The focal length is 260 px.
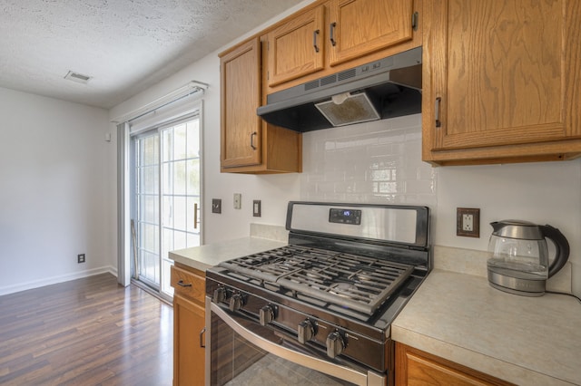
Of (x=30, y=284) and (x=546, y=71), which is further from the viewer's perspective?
(x=30, y=284)

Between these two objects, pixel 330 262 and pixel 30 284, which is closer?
pixel 330 262

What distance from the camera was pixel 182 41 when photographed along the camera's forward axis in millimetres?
2072

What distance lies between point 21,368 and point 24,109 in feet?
9.85

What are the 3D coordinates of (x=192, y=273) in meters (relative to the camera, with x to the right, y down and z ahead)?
(-0.51, 0.42, 1.38)

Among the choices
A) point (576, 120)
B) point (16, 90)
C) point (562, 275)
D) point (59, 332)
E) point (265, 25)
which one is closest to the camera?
point (576, 120)

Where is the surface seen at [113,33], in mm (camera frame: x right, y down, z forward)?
(-1317, -1195, 1963)

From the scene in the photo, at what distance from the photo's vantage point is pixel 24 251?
3.27 meters

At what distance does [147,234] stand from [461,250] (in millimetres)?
3485

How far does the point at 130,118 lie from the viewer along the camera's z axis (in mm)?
3139

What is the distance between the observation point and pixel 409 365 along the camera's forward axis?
2.29 ft

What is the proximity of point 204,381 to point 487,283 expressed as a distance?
4.40 feet

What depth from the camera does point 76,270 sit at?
3680mm

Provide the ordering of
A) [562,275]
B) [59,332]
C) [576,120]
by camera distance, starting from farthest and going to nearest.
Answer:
[59,332], [562,275], [576,120]

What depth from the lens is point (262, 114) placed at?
1.39 meters

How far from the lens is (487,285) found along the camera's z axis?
0.97 m

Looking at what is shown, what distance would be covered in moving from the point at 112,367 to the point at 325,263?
6.00ft

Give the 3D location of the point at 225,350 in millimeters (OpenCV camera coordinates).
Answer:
(-282, 685, 1145)

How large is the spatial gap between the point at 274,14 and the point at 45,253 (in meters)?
4.03

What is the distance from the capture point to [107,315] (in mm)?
2615

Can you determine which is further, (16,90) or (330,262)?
(16,90)

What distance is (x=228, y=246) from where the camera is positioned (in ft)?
5.52

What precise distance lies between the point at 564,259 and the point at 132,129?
4.08 m
